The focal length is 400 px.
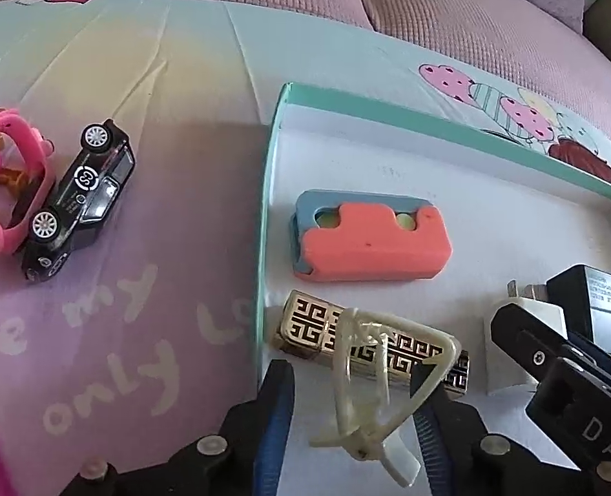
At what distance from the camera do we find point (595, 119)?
0.443 m

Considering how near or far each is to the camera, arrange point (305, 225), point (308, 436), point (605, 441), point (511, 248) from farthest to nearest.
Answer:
point (511, 248)
point (305, 225)
point (308, 436)
point (605, 441)

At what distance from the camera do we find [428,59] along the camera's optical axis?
1.018 feet

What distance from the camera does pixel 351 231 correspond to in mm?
161

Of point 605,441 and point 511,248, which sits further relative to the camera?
point 511,248

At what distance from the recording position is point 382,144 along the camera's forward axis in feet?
0.716

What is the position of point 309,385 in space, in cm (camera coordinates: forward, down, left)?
(14.7, 5.3, -0.1)

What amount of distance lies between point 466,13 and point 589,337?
1.464ft

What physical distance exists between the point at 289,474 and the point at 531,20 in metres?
0.729

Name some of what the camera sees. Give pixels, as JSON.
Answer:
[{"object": "tray", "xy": [265, 240]}, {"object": "cream hair clip", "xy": [383, 395]}]

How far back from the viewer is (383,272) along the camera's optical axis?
165mm

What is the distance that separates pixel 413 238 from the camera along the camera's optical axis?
0.549ft

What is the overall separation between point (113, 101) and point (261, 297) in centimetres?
14.7

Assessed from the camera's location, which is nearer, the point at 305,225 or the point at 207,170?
the point at 305,225

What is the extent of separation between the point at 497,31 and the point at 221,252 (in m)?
0.477

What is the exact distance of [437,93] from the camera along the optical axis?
273 mm

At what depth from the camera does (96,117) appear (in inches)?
7.20

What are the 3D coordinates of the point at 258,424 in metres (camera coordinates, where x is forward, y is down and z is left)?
(0.083, 0.039, 0.011)
